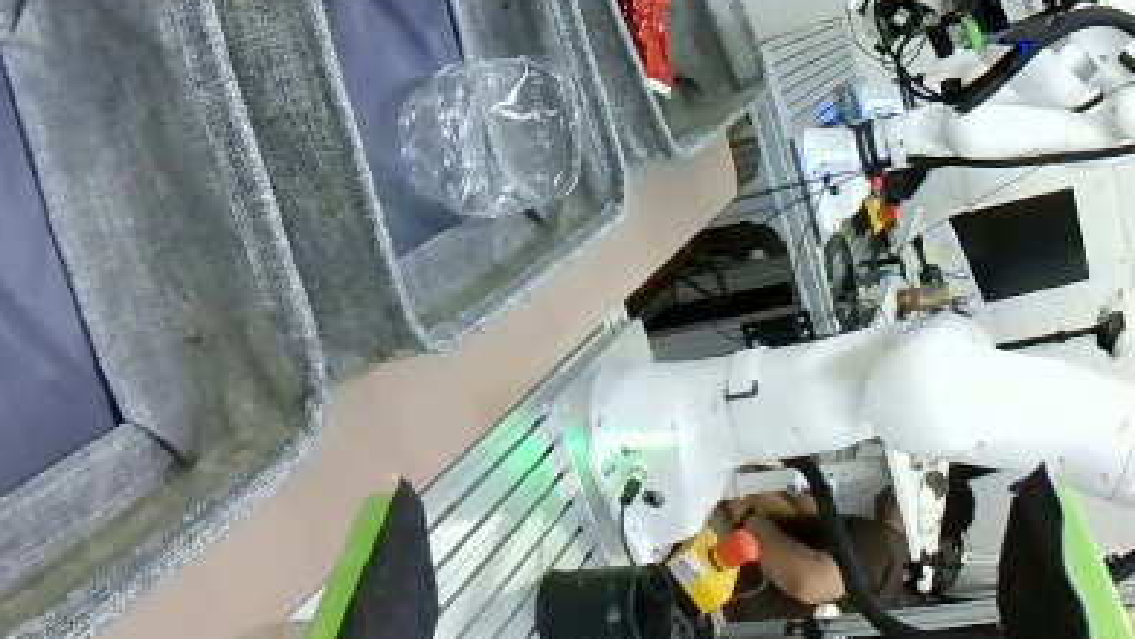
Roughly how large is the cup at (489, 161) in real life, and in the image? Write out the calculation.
Actual size ≈ 10.3 cm
Endpoints: (481, 59), (494, 218)
Apparent size = √((494 - 481)² + (218 - 59)²) = 160 px
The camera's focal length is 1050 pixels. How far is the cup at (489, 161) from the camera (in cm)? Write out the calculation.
Depth = focal length · actual size / apparent size = 1050 · 10.3 / 160 = 67.6 cm
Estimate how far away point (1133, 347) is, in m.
3.361
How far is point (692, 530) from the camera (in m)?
1.057
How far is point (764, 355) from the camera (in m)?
1.019
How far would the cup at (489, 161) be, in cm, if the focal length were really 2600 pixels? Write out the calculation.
Depth = focal length · actual size / apparent size = 2600 · 10.3 / 160 = 167.4 cm
